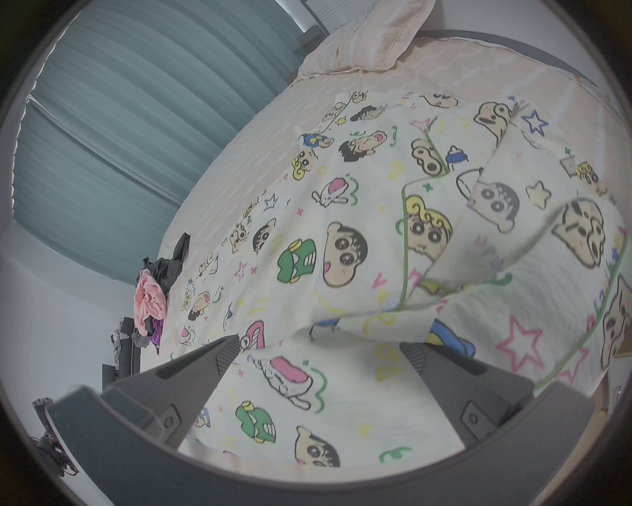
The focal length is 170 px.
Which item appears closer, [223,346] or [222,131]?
[223,346]

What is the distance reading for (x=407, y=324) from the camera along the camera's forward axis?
0.255 feet

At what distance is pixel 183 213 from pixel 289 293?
3.457ft

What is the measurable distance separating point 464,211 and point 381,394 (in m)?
0.132

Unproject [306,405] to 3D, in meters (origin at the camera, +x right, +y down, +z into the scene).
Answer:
(-0.006, 0.105, 0.093)

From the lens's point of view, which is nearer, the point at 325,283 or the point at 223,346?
the point at 223,346

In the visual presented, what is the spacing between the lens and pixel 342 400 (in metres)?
0.085

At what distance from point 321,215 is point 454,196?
11.8 cm

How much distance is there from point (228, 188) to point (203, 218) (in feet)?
0.441

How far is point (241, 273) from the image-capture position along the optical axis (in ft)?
0.692

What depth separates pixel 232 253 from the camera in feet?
0.822

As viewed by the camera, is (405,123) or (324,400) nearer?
(324,400)

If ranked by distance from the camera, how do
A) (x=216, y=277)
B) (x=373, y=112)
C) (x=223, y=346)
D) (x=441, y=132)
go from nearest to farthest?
(x=223, y=346), (x=441, y=132), (x=373, y=112), (x=216, y=277)

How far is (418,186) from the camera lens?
0.111 metres

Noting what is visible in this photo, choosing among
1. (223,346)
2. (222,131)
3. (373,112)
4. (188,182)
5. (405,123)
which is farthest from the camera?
(188,182)

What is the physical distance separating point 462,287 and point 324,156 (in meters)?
0.202

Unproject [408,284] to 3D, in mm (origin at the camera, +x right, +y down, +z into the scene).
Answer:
(57, 19, 96)

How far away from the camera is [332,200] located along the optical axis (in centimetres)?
16.4

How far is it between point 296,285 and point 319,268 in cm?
2.8

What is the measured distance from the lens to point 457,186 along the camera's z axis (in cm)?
10.0

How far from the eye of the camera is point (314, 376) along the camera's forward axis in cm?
10.0

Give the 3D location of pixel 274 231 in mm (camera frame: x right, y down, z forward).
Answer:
(-49, -26, 196)

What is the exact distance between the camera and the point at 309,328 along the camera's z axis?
122 mm
